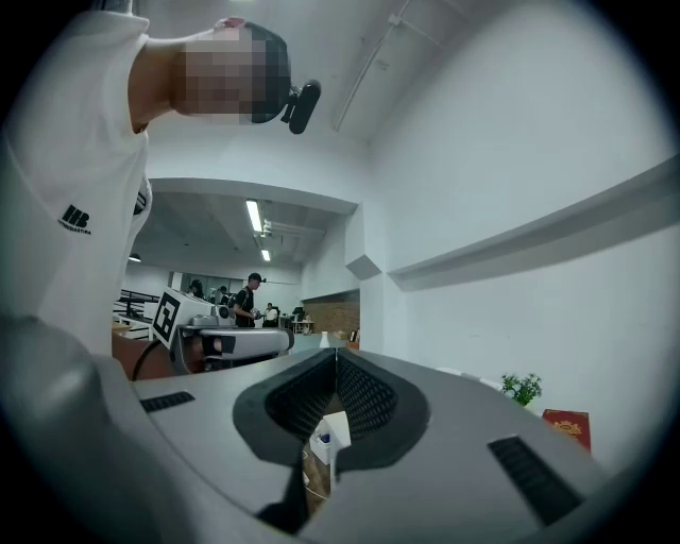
From where the picture was taken, pixel 277,153 is about 1.32 m away.
Straight-line distance, pixel 277,153 to pixel 303,160: 0.27 m.
The estimated depth of pixel 323,214 from the camera is 3.14 m.
Pixel 303,160 sits 1.39 m from the camera.
The real-world distance between pixel 274,171 and pixel 411,167 is approximately 1.18 m.
In camera coordinates, pixel 376,181 has a depth of 1.52 m.
